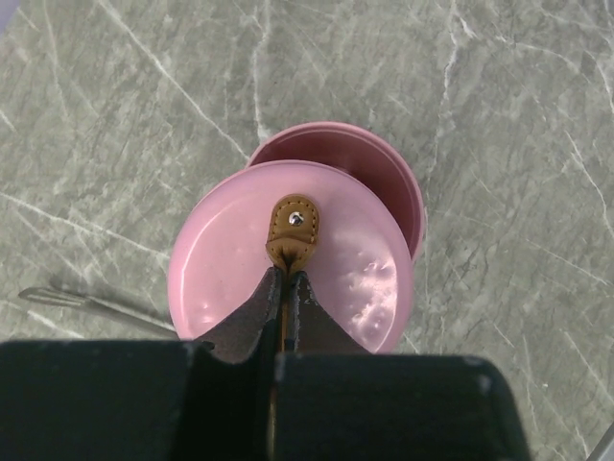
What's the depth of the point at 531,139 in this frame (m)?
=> Close to 0.354 m.
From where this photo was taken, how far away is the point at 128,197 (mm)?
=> Its depth is about 364 mm.
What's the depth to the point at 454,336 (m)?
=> 0.360 m from the camera.
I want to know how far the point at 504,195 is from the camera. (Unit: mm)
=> It's 355 mm away.
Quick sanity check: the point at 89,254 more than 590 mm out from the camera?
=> no
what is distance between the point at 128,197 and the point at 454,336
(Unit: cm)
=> About 34.3 cm, straight-line.
